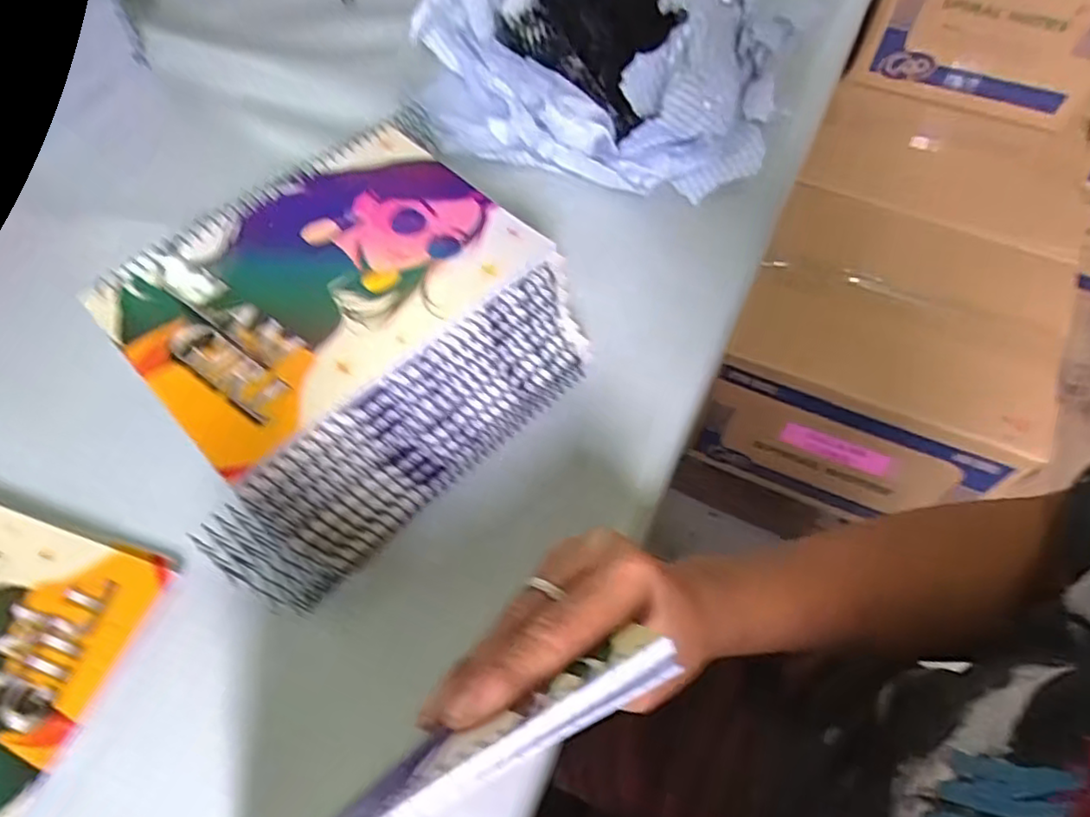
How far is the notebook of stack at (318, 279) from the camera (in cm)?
35.0
